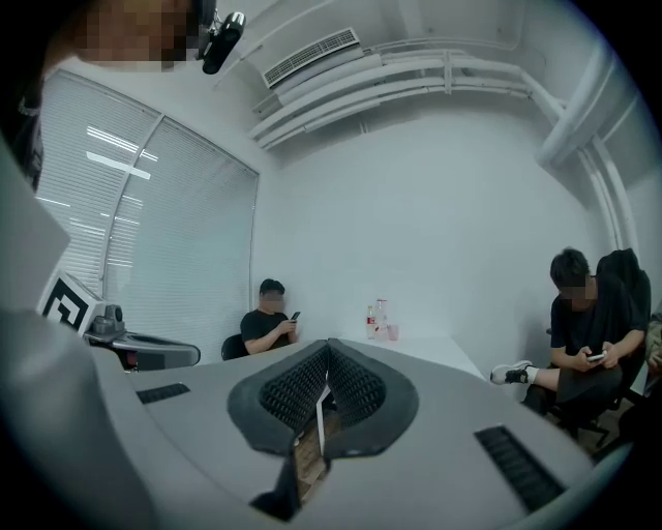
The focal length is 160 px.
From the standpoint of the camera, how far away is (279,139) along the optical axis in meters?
1.396

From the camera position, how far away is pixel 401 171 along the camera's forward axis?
1.110 meters

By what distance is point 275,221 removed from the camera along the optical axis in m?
1.640

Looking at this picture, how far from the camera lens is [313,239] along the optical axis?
140.9 cm

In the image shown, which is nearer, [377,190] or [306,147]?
[377,190]

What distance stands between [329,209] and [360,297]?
2.659ft

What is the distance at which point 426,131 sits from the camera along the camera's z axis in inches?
40.23

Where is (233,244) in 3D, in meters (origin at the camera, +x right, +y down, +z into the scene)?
(-0.849, -0.165, 1.235)

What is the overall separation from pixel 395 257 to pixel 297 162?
153.8 cm

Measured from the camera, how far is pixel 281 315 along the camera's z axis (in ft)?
4.401

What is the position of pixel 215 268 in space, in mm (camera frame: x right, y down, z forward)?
(-915, 39, 1085)

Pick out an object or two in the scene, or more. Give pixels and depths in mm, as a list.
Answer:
- bottles (378, 321): 1021 mm

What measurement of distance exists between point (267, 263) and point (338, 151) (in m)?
1.354

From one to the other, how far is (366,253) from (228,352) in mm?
1298

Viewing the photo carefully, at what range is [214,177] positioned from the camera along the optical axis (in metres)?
1.059

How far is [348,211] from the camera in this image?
128.5cm

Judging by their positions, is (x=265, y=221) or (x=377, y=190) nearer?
(x=377, y=190)

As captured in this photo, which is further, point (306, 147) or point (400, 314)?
point (306, 147)
